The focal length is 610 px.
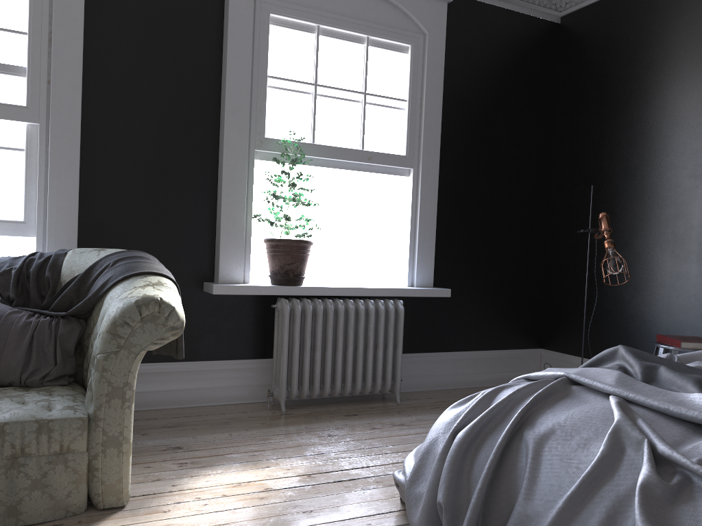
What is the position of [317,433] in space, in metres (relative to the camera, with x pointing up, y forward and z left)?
(-1.02, 3.93, 0.21)

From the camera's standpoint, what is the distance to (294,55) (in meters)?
4.59

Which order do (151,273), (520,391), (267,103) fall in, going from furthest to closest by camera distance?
(267,103), (151,273), (520,391)

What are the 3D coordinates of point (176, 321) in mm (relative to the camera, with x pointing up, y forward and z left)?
(-208, 2722, 781)

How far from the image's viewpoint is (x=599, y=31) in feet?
17.7

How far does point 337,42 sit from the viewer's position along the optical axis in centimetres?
473

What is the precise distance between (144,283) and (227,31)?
2275 mm

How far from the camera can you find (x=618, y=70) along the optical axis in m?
5.21

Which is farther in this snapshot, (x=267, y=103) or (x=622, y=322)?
(x=622, y=322)

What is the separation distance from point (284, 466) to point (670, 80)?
411cm

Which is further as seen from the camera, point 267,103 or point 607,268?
point 267,103

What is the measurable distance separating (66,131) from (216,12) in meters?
1.39

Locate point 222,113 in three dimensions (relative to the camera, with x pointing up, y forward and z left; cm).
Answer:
(117, 439, 93)

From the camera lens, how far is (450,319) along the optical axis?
17.9ft

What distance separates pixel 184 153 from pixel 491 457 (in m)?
3.14

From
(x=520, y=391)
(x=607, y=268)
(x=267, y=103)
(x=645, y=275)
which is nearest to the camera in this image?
(x=520, y=391)

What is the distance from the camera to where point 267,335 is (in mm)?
4694

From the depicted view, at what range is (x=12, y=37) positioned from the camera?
3.77 meters

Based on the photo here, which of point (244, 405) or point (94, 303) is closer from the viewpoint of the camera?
point (94, 303)

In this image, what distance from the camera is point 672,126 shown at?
4.73 metres

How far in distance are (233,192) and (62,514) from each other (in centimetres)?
245

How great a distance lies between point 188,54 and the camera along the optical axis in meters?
4.33

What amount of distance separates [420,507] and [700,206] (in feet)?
11.5
